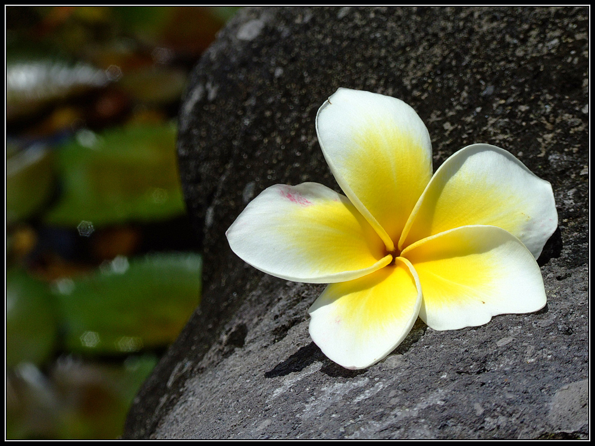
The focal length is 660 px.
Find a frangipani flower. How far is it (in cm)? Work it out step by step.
Position in the image: (400, 231)
Edge pixels: (231, 226), (548, 236)
Apparent size = sqrt((548 - 231)**2 + (236 - 226)**2) = 317 px
Actual size ~ 8.0 cm
Depth = focal length * actual size / apparent size = 660 * 8.0 / 317 = 16.7 cm
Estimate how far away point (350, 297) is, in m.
0.166
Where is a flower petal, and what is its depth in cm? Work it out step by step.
Position in the image: (306, 236)
Edge pixels: (234, 222), (391, 257)
Apparent size = sqrt((391 - 234)**2 + (257 - 222)**2) = 161 px
Actual size ~ 4.1 cm
Depth = focal length * actual size / apparent size = 660 * 4.1 / 161 = 16.8 cm
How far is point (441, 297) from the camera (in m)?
0.163
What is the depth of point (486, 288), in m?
0.163
